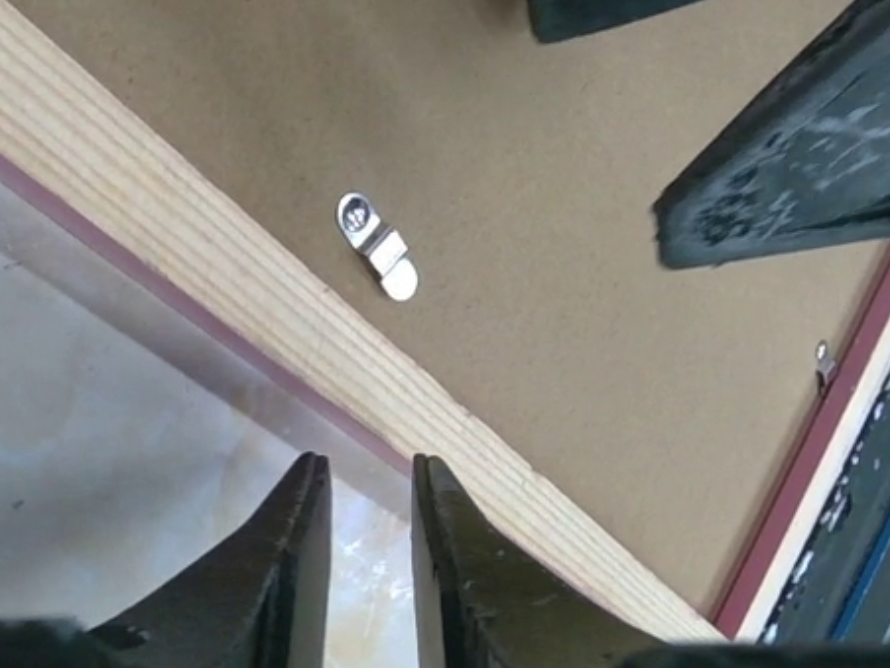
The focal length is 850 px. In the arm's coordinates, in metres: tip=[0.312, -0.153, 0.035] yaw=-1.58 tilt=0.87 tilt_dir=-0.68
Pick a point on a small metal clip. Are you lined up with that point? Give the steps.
Small metal clip: pixel (371, 235)
Spot straight below the gripper: (300, 445)
Error right in the picture ≈ 0.014 m
Error up in the picture ≈ 0.040 m
Picture right, in the arm's axes = (cos(yaw), sin(yaw)) = (cos(-1.58), sin(-1.58)) = (-0.009, -1.000)
Picture up, in the arm's axes = (-sin(yaw), cos(yaw)) = (1.000, -0.009)
Move = error right × picture right + error up × picture up = 0.014 × (-0.009, -1.000) + 0.040 × (1.000, -0.009) = (0.040, -0.014) m
Target = tip + move = (0.312, -0.153) + (0.040, -0.014) = (0.352, -0.167) m
Distance to move = √(0.040² + (-0.014)²) = 0.042 m
Lined up (within 0.02 m)? 0.042 ≥ 0.02, so no
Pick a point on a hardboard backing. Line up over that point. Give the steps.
Hardboard backing: pixel (296, 24)
Spot straight below the gripper: (300, 445)
Error right in the picture ≈ -0.003 m
Error up in the picture ≈ 0.077 m
Picture right, in the arm's axes = (cos(yaw), sin(yaw)) = (cos(-1.58), sin(-1.58)) = (-0.009, -1.000)
Picture up, in the arm's axes = (-sin(yaw), cos(yaw)) = (1.000, -0.009)
Move = error right × picture right + error up × picture up = -0.003 × (-0.009, -1.000) + 0.077 × (1.000, -0.009) = (0.077, 0.002) m
Target = tip + move = (0.312, -0.153) + (0.077, 0.002) = (0.389, -0.151) m
Distance to move = √(0.077² + 0.002²) = 0.077 m
Already lined up (within 0.02 m)? 0.077 ≥ 0.02, so no
